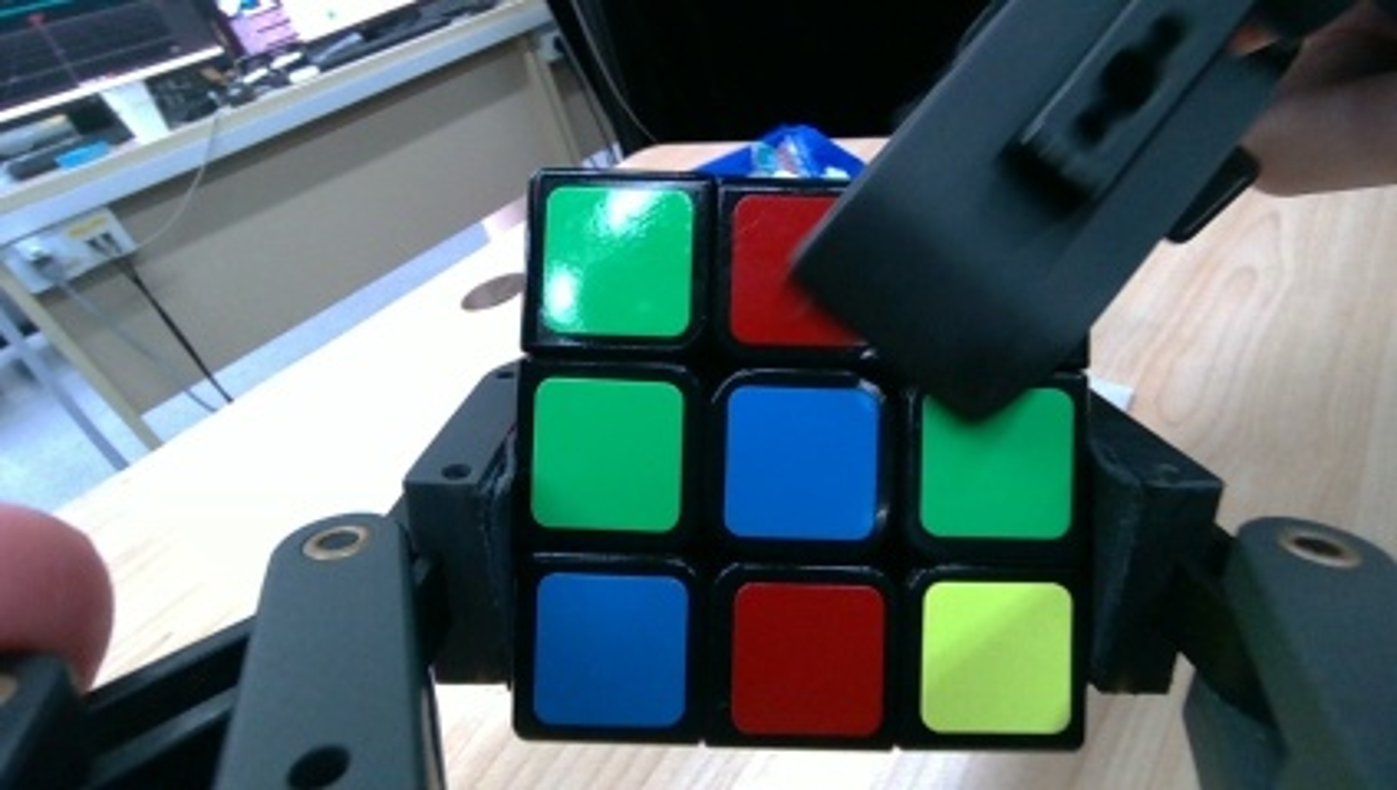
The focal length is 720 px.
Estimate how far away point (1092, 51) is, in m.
0.057
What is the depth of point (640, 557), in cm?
7.2
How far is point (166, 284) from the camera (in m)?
1.302
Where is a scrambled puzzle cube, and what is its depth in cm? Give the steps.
Location: (802, 544)
Endpoints: (518, 459), (1082, 459)
Span in the image = 1082 - 518 = 564 px
Real span ≈ 5.6 cm
Distance = focal length × real span / span in the image = 720 × 5.6 / 564 = 7.1 cm
